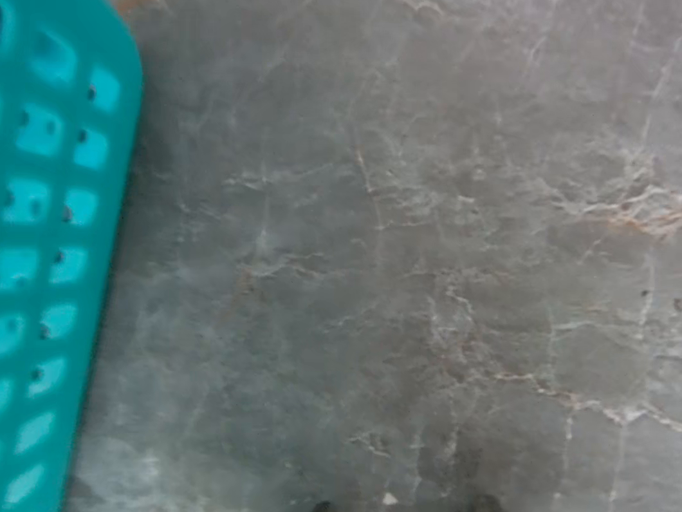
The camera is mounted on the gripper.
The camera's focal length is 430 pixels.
Point 18,267 closer than point 204,283?

Yes

What distance separates point 631,64 from the camera? (Unit: cm) A rough figure will do.

Around 9 centimetres

Depth estimate for point 303,438, please. (Unit: cm) A rough figure will do.

Around 10 centimetres

What depth would a depth sensor at the camera report for point 81,393? (Unit: cm) A rough figure will do.

Around 11 centimetres

More than 5 centimetres between the camera and point 211,12?

Yes

